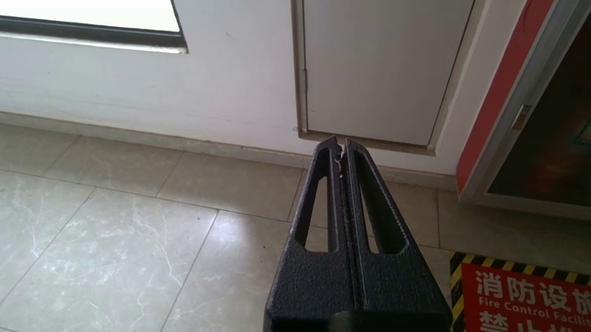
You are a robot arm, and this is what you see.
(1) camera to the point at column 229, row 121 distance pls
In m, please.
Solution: The camera is 1.46 m from the point at column 229, row 121.
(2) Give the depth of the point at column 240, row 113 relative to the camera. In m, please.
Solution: Depth: 1.42 m.
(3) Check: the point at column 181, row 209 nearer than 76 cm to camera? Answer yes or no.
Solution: no
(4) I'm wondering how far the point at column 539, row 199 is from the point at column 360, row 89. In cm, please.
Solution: About 73 cm.
